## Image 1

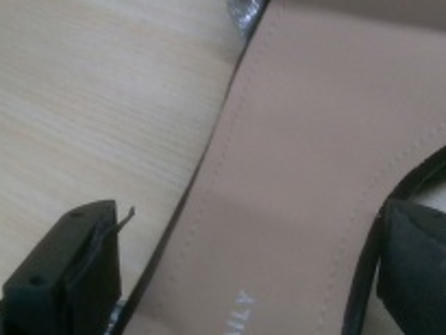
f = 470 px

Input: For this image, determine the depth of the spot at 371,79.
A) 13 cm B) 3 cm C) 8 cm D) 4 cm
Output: A
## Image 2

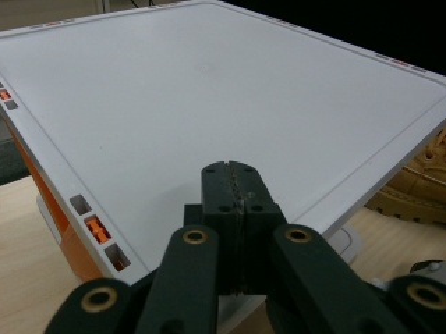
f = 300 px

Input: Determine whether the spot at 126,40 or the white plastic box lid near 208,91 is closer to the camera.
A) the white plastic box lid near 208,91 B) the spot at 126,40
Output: A
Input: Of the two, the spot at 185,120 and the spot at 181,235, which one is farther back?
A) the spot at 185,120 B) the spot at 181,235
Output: A
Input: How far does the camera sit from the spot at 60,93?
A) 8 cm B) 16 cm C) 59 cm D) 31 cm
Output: B
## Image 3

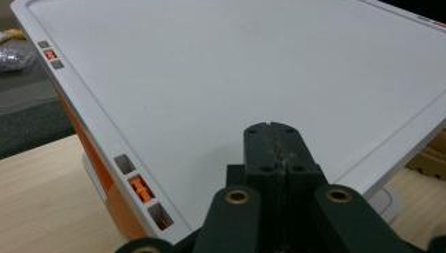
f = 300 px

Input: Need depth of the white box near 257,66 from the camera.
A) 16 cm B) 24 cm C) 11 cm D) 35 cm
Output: A
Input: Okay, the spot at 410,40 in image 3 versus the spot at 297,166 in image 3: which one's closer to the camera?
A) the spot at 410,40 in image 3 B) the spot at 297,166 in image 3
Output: B
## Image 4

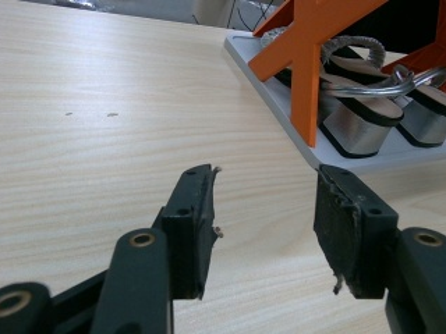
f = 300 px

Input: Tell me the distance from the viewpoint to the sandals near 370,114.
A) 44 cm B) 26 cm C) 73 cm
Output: B
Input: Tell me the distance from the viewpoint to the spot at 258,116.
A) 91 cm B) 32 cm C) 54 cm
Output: B
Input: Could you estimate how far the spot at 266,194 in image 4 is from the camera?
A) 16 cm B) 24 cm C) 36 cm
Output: B
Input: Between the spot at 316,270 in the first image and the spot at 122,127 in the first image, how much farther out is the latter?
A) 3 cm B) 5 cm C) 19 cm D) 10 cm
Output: B
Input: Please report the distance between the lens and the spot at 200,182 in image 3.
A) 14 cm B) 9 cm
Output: B
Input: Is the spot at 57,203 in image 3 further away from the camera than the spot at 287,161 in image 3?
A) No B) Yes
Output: B
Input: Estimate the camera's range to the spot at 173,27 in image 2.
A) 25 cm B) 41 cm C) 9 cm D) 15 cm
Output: A
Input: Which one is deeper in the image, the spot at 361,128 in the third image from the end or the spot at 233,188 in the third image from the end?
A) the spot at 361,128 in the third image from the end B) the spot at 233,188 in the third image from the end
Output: A
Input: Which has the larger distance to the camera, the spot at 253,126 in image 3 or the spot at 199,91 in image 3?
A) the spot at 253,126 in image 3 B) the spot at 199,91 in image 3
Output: B
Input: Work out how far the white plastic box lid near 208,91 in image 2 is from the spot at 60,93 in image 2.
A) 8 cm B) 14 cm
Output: A
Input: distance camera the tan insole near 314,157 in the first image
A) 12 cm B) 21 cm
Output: A
